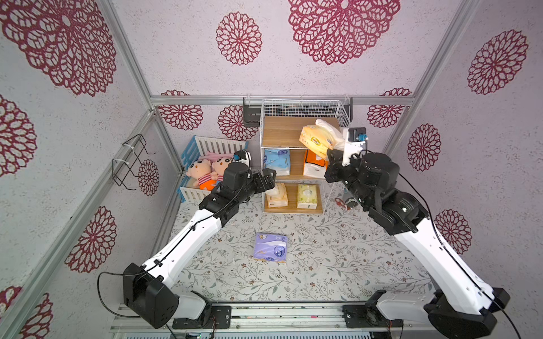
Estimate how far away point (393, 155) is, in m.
1.168
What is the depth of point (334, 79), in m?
0.903
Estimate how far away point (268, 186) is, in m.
0.675
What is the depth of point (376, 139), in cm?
115.0
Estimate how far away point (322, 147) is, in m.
0.617
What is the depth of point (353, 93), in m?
0.951
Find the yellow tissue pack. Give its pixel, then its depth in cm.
(321, 137), 61.3 cm
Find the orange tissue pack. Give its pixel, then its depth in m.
(311, 168), 0.807 m
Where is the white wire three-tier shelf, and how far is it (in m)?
(299, 136), 0.678 m
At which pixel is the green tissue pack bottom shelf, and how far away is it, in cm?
(307, 194), 103.2 cm
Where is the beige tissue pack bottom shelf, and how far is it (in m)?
(277, 197), 1.031 m
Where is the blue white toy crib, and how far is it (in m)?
(208, 145), 1.120 m
